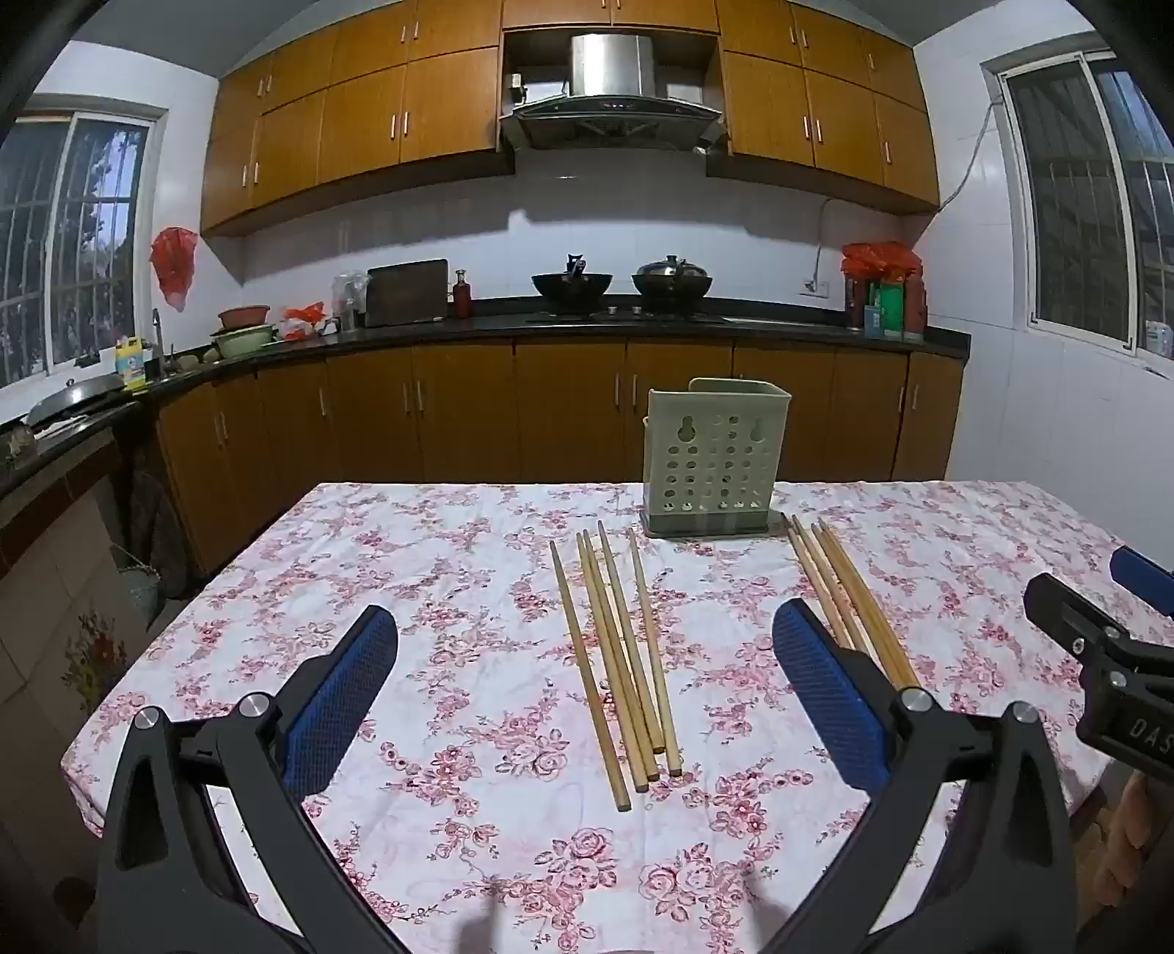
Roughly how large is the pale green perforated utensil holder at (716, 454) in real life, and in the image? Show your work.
Physical size: about 15.5 cm
Edge pixels: (713, 535), (719, 378)
Apparent size = sqrt((719 - 713)^2 + (535 - 378)^2) = 157 px
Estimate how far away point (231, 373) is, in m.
1.322
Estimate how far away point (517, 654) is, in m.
0.283
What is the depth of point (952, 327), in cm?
147.9
